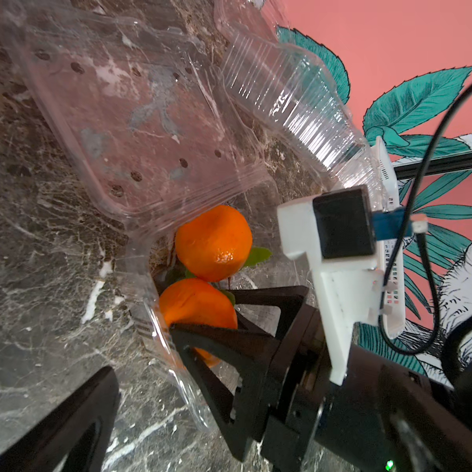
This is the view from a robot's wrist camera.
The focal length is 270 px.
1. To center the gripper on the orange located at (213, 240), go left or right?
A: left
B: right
A
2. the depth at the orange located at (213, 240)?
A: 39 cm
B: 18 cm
B
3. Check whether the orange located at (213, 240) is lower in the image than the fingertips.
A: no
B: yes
A
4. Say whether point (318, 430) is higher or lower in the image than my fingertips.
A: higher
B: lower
B
